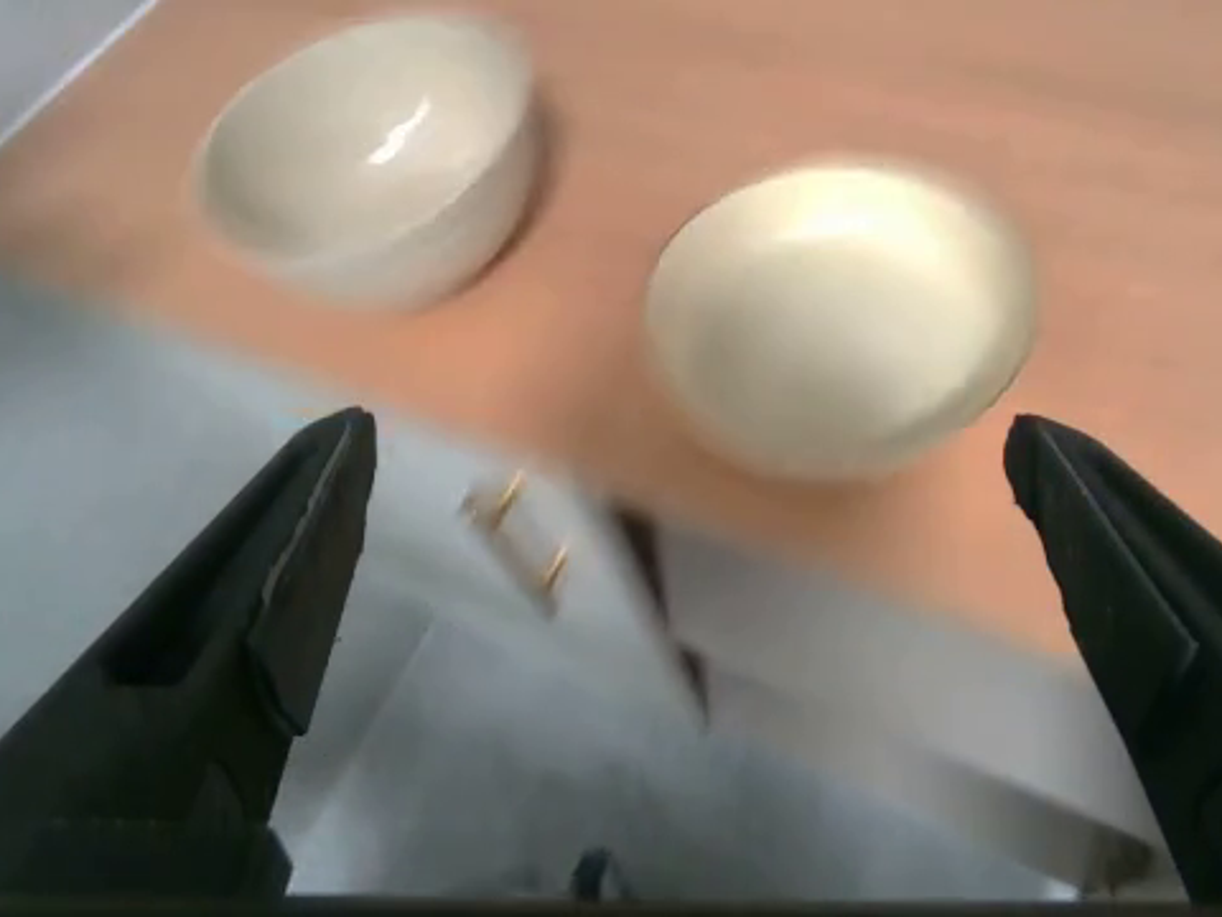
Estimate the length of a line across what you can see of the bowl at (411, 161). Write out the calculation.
Real size ≈ 13.6 cm
Edges: (197, 161), (535, 161)
Apparent size = 535 - 197 = 338 px
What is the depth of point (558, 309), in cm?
34.9
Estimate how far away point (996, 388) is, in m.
0.289
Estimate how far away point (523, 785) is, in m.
1.000
